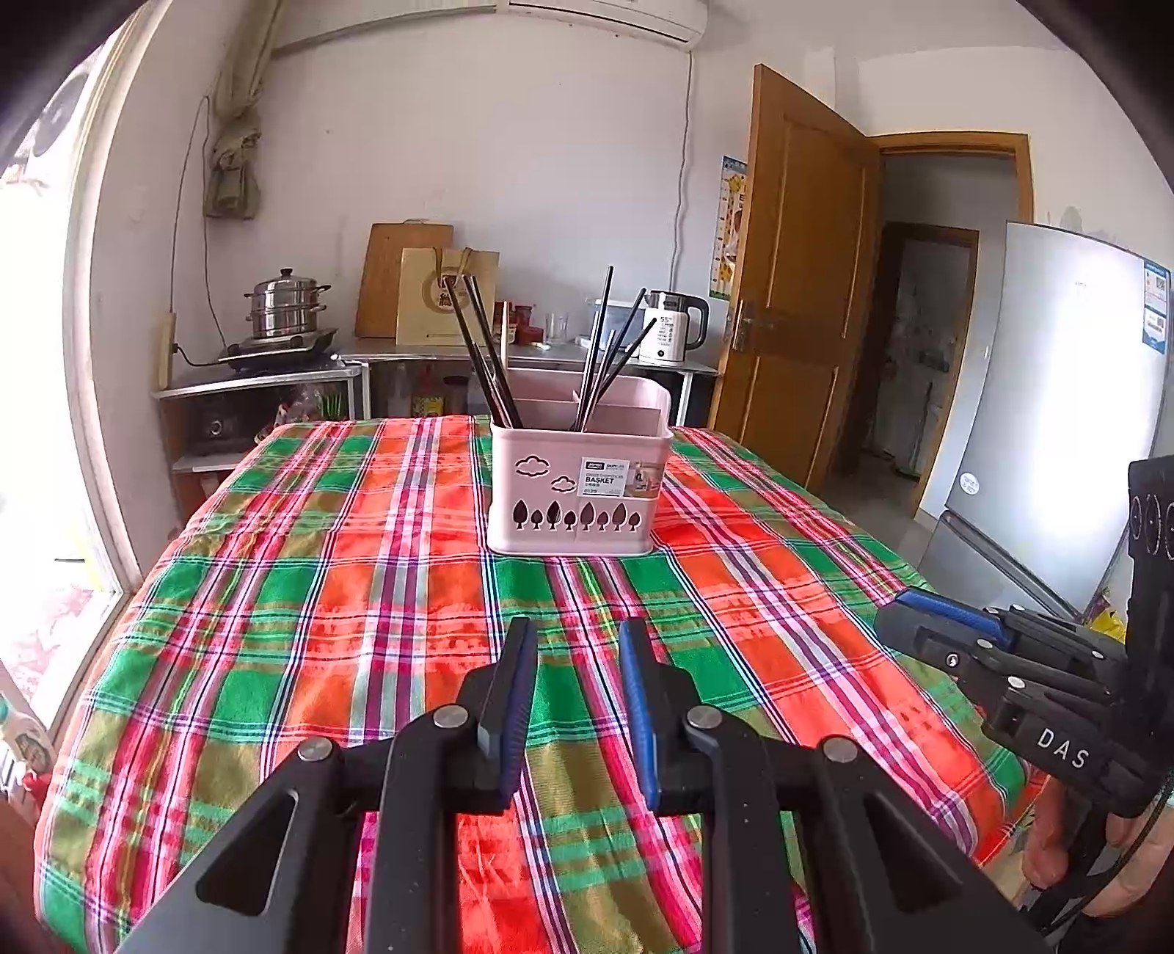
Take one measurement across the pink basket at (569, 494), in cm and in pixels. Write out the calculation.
Actual size ≈ 13.8 cm
Opposite edges: (493, 461), (663, 467)
Apparent size = √((663 − 493)² + (467 − 461)²) = 170 px
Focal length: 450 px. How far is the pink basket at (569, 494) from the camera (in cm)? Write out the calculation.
Distance = focal length × actual size / apparent size = 450 × 13.8 / 170 = 36.5 cm
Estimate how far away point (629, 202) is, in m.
1.458
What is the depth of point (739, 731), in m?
0.072
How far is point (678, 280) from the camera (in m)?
1.666
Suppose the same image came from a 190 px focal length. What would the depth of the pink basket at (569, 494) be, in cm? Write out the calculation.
Distance = focal length × actual size / apparent size = 190 × 13.8 / 170 = 15.4 cm
